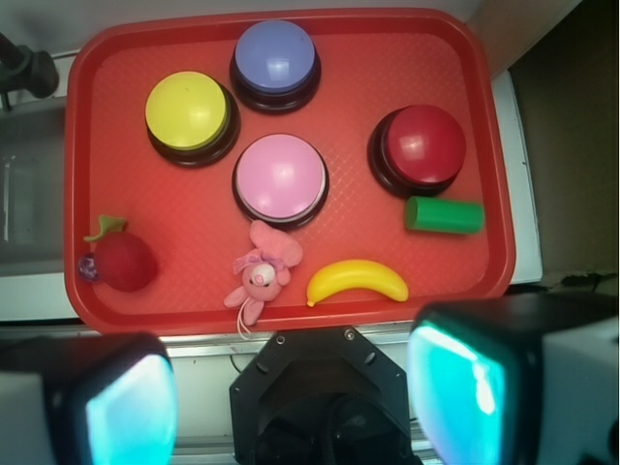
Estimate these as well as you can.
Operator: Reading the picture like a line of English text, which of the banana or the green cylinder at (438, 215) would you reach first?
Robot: the banana
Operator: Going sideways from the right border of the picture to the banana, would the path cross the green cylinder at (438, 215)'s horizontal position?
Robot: yes
